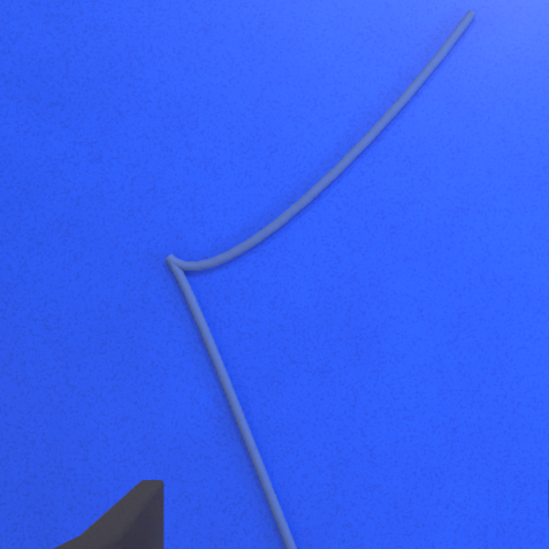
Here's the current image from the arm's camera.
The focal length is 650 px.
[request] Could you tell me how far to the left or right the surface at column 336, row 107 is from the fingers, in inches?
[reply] left 0.5 in
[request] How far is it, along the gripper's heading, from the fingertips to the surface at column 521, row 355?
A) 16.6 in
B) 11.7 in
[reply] B
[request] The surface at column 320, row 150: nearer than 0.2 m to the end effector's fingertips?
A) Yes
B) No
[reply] B
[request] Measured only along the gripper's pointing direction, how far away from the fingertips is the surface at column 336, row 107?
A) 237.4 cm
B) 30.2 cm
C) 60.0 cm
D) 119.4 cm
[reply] B
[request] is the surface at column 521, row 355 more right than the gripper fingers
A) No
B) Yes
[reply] B
